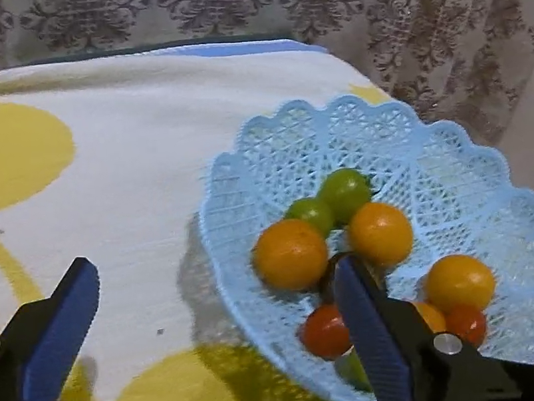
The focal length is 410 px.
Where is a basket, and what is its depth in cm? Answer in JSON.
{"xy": [454, 149], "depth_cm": 25.6}
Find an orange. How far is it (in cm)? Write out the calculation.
Position in the image: (291, 254)
Edges: (285, 290), (294, 219)
Span in pixels = √((294 - 285)² + (290 - 219)²) = 72 px
True span ≈ 3.7 cm
Distance = focal length · true span / span in pixels = 410 · 3.7 / 72 = 21.1 cm
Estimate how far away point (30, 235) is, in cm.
22.6
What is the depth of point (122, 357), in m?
0.181
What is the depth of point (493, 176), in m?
0.234
